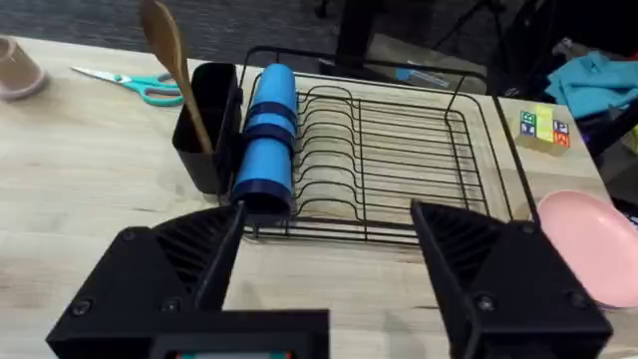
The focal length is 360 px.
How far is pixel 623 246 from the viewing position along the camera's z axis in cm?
55.8

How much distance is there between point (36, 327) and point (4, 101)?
14.77 inches

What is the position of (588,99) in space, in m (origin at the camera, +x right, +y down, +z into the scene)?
(1.249, -0.354, 1.716)

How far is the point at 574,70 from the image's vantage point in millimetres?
1836

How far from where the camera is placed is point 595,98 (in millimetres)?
1707

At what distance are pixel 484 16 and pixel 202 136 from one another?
9.240 ft

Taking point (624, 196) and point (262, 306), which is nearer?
point (262, 306)

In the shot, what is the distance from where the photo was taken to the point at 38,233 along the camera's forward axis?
46.6 centimetres

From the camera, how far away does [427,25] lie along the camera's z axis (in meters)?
2.502

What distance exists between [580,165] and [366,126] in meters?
0.400

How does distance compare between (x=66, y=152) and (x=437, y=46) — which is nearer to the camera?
(x=66, y=152)

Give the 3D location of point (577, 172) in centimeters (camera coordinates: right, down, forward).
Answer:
(45.5, -0.4, 65.2)

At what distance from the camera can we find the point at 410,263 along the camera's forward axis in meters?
0.509

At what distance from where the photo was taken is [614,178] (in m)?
1.413

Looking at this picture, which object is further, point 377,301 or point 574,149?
point 574,149

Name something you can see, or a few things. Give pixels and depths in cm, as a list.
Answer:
- rack [400,150]: 61.9 cm
- holder [208,123]: 48.2 cm
- blue roll [266,131]: 48.6 cm

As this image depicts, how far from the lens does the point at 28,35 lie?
6.206 ft

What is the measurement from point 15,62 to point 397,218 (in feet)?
2.021
